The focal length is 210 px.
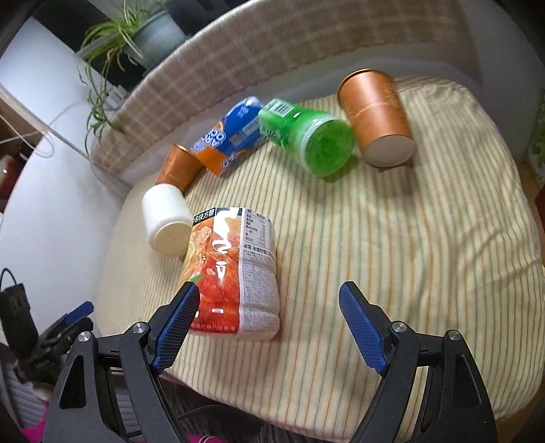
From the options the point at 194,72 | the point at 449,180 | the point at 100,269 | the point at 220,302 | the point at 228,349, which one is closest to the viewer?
the point at 220,302

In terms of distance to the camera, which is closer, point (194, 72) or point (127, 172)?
point (194, 72)

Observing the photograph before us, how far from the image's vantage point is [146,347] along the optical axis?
0.06m

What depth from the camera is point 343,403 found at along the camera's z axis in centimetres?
11.4

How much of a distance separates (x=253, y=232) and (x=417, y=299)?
0.450 feet

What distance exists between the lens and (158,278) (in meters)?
0.29

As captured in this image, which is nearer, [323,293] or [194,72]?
[323,293]

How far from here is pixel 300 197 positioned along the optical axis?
22.7 cm

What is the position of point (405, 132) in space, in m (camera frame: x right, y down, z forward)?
(0.107, -0.073, 0.137)

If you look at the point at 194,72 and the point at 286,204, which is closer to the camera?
the point at 286,204

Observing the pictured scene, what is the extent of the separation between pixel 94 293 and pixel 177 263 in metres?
0.47

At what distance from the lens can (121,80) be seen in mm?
587

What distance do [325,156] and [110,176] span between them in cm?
70.0

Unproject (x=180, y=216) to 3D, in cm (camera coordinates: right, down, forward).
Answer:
(-11.1, -0.6, 24.2)

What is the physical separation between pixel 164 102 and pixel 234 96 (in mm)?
146

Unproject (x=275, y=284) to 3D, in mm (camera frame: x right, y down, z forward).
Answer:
(2, 47, 156)

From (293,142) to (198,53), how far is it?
0.24 metres

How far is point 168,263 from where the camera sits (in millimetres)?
291

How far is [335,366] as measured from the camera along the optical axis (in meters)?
0.13

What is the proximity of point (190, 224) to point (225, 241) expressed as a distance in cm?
12.7

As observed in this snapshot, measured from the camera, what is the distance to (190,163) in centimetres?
31.9

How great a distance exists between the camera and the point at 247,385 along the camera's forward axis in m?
0.16

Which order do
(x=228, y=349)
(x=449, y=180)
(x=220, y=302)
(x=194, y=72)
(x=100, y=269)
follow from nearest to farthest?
(x=220, y=302) < (x=449, y=180) < (x=228, y=349) < (x=194, y=72) < (x=100, y=269)
